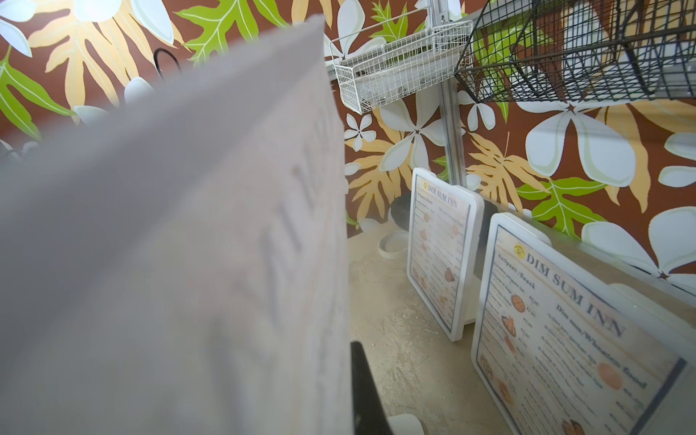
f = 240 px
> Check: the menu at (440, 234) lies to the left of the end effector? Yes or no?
No
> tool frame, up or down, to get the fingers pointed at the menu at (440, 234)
Down
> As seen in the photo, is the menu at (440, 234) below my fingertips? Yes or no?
No
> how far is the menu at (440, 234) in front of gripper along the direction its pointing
259 mm
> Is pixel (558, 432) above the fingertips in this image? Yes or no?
No
